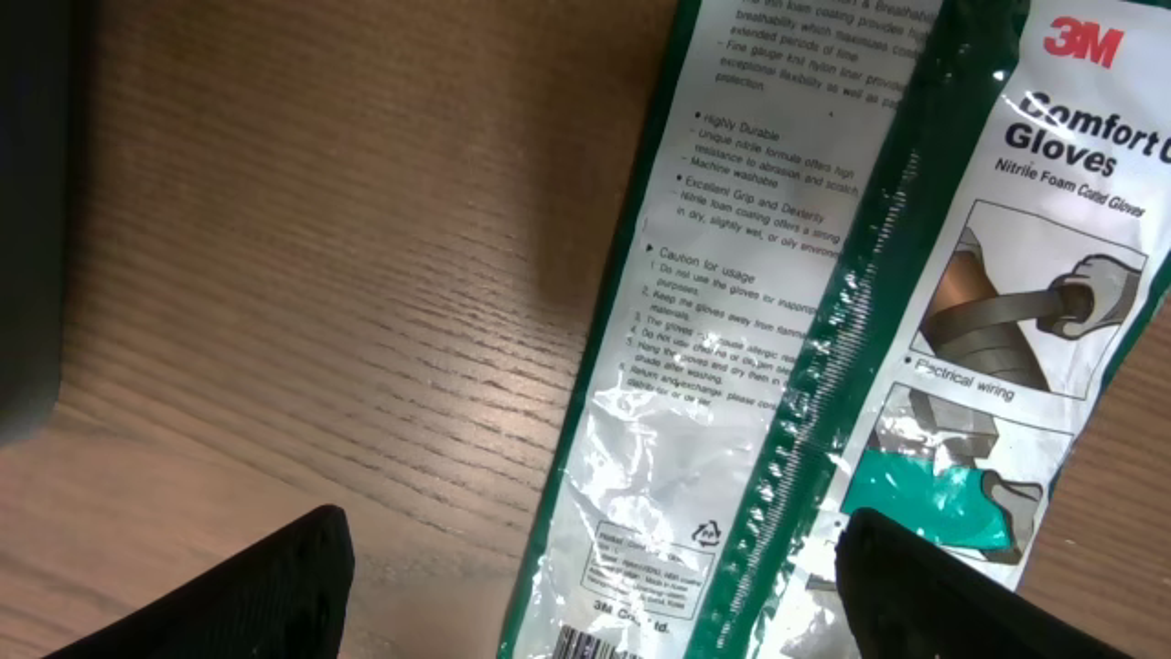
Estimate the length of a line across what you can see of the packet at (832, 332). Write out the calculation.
True size ≈ 13.4 cm
Opposite edges: (608, 269), (1090, 406)
Apparent size = √((1090 − 608)² + (406 − 269)²) = 501 px
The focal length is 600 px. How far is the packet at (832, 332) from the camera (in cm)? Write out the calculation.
Depth = focal length × true size / apparent size = 600 × 13.4 / 501 = 16.0 cm
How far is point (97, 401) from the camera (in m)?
0.186
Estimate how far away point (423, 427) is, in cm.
17.9
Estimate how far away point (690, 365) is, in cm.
16.2
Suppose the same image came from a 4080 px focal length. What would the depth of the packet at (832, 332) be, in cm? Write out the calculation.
Depth = focal length × true size / apparent size = 4080 × 13.4 / 501 = 109.1 cm
